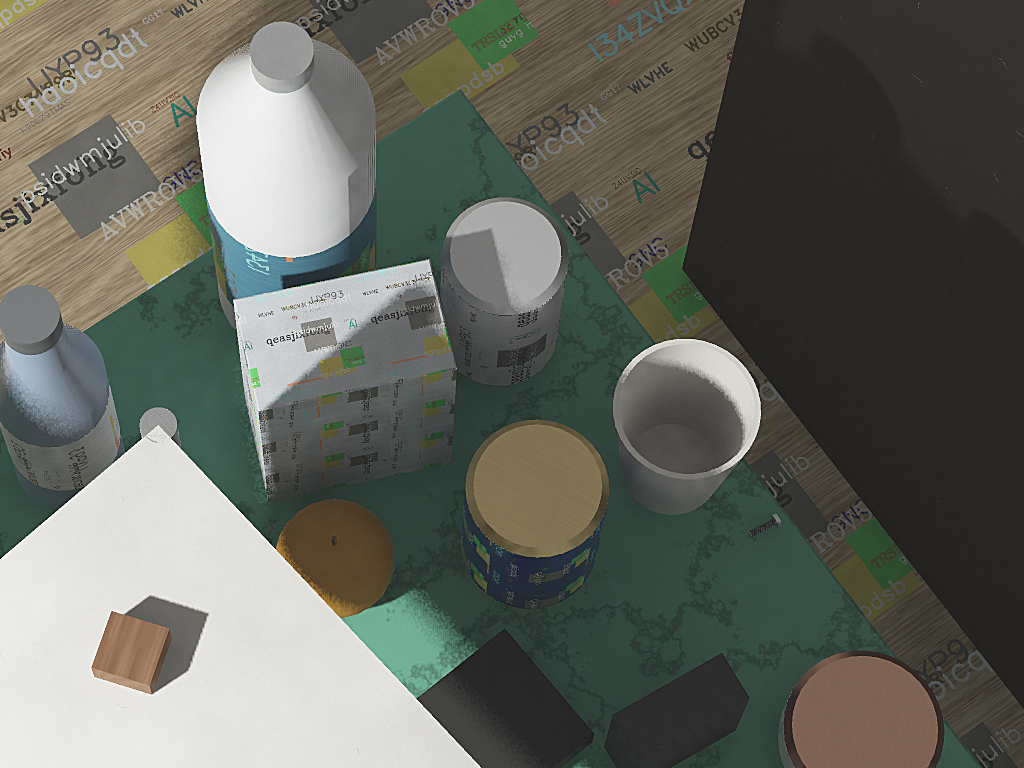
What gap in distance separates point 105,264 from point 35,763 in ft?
3.705

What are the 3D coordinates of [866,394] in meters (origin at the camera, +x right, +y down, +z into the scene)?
(0.251, 0.007, 2.400)

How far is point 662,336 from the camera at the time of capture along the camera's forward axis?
259.1 cm

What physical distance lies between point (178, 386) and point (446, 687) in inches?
9.02

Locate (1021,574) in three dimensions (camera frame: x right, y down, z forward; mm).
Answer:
(351, 131, 2336)

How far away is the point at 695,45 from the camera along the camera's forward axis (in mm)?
2671

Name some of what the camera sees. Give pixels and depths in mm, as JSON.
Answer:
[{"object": "bottle", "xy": [53, 399], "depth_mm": 1689}, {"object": "can", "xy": [503, 289], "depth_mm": 1759}]

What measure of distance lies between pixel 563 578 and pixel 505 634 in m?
0.049

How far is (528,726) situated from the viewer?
178.8 centimetres

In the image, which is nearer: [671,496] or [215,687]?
[215,687]

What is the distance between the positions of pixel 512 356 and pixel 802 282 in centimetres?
59.6

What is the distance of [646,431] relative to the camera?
186.1cm

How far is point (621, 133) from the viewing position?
2.644 meters

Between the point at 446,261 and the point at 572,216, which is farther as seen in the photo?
the point at 572,216

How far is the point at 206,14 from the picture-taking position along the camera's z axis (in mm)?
2664

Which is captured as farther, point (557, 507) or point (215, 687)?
point (557, 507)

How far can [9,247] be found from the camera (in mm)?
2595

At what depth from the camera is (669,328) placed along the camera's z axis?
259.3 cm
